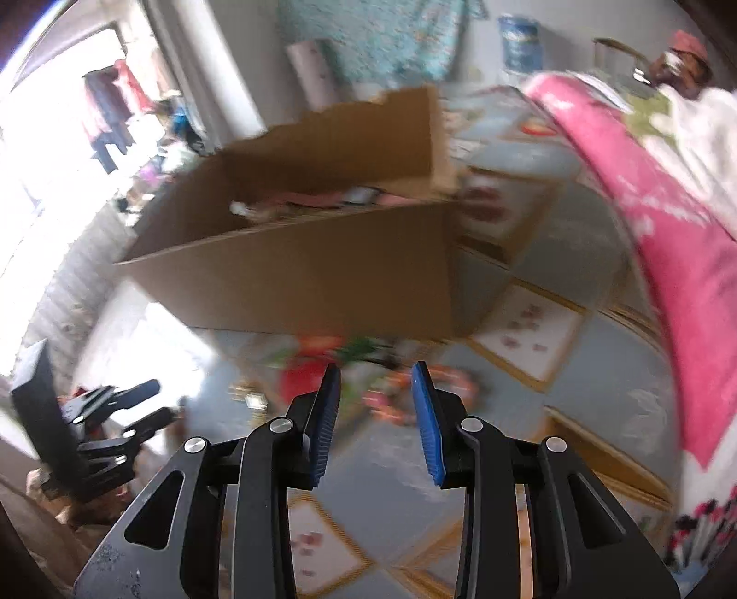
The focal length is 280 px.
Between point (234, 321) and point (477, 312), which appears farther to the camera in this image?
point (234, 321)

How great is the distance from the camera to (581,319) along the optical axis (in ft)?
0.532

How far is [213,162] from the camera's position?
28.5 cm

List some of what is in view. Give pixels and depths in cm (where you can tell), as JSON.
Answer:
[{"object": "bracelet", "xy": [395, 415]}, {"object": "pink watch", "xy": [323, 199], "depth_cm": 33.1}]

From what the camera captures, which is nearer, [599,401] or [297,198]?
[599,401]

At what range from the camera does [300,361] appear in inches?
8.44

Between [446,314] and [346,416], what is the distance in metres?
0.095

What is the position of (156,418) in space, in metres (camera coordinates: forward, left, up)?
(0.163, 0.179, -0.093)

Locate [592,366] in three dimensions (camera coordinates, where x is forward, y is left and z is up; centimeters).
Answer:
(14.2, -14.2, -4.1)

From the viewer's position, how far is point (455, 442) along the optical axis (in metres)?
0.070

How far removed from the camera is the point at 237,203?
336 millimetres

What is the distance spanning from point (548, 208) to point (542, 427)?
200 millimetres

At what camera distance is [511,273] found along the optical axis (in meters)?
0.207

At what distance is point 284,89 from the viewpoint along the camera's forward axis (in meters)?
1.394

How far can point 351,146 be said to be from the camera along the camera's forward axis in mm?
292

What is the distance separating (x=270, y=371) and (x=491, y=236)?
0.224 m

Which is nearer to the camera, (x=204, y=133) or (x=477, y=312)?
(x=477, y=312)

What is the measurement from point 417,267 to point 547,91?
62.3 centimetres
